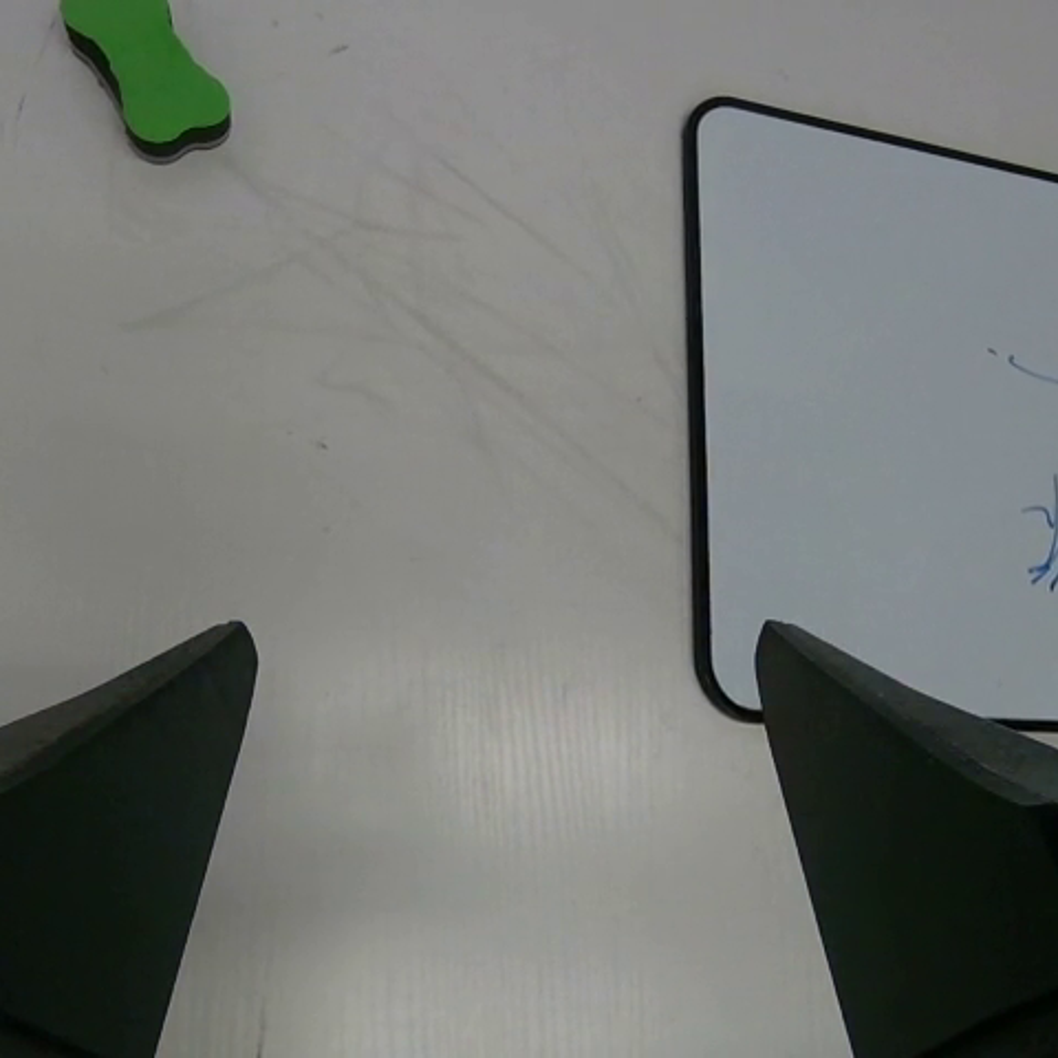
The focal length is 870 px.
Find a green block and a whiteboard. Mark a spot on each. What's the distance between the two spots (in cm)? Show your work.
Green block: pixel (144, 78), depth: about 33.6 cm
Whiteboard: pixel (902, 378), depth: about 40.7 cm
Gap across the image: about 34.5 cm
Depth gap = 40.7 - 33.6 = 7.1 cm
Straight-line distance = sqrt(gap across the image^2 + depth gap^2) = sqrt(34.5^2 + 7.1^2) = 35.2 cm
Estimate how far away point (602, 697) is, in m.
0.34
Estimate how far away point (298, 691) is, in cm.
31.4
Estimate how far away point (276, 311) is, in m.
0.34
